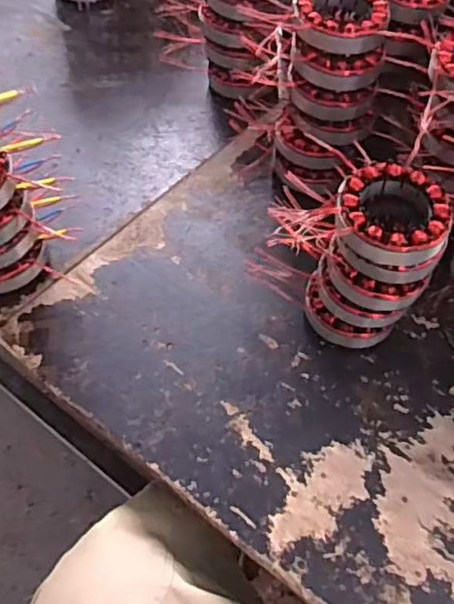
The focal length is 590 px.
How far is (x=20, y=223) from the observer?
0.519 m

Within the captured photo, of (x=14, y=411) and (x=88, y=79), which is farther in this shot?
(x=14, y=411)

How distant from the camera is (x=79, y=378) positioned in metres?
0.531

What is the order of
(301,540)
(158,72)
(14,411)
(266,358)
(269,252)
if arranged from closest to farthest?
(301,540) → (266,358) → (269,252) → (158,72) → (14,411)

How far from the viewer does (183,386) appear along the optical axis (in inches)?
20.58

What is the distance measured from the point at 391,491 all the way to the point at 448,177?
28.9cm

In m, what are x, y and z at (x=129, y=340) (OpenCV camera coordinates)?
(-0.085, 0.034, 0.550)

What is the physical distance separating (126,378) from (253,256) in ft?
0.572

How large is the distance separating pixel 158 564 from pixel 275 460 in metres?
0.115

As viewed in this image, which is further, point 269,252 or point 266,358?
point 269,252

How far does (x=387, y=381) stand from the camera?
52.3cm

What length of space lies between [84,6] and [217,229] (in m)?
0.442

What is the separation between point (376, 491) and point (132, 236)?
1.112 feet

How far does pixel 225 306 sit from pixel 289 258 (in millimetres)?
84

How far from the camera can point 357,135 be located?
1.918 feet

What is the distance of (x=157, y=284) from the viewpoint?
0.583m

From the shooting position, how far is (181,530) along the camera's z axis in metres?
0.548

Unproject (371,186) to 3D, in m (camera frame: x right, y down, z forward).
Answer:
(0.117, -0.092, 0.457)

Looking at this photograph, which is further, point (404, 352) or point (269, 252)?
point (269, 252)

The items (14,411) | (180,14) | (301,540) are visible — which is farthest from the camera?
(14,411)

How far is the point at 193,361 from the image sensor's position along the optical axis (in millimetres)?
537

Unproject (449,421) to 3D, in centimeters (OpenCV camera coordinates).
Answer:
(19.6, 10.5, 50.1)

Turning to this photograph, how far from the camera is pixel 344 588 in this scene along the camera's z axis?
16.88 inches
